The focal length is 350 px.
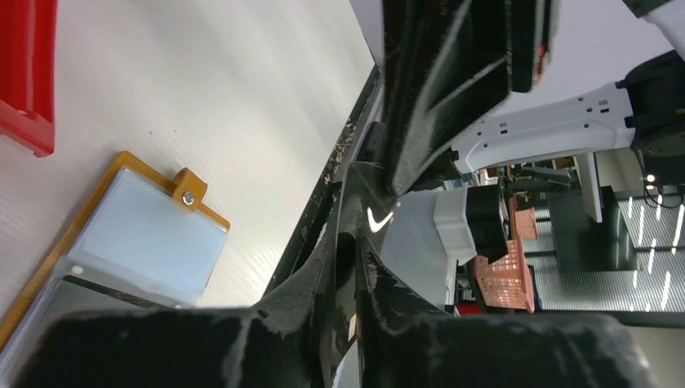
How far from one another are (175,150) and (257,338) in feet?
0.908

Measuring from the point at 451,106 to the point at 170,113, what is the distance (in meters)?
0.218

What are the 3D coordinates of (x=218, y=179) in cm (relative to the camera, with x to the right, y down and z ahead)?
(-10.8, -1.3, 30.8)

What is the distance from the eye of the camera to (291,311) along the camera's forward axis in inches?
2.74

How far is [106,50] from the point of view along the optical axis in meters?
0.240

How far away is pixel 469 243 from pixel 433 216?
12.7 cm

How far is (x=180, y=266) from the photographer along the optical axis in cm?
25.2

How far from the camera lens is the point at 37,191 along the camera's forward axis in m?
0.197

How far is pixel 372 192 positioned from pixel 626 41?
677 millimetres

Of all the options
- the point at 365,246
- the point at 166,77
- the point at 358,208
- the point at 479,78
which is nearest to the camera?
the point at 365,246

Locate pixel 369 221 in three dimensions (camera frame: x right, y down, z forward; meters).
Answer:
(0.011, 0.012, 0.148)

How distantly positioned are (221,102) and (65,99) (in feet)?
0.412

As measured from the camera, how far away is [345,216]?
0.140 m

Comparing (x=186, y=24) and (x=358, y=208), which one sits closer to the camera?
(x=358, y=208)

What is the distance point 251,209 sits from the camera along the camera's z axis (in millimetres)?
337

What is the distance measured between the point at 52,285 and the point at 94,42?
0.508 ft

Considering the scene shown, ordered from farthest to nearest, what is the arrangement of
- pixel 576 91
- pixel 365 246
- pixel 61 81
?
pixel 576 91, pixel 61 81, pixel 365 246

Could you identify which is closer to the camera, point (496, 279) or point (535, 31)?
point (535, 31)

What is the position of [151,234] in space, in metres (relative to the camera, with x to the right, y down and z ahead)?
(-0.127, 0.027, 0.236)

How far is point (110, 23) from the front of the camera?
24.4 centimetres

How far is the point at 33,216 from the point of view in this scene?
0.637ft

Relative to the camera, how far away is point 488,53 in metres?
0.157

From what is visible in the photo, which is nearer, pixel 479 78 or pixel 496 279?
pixel 479 78
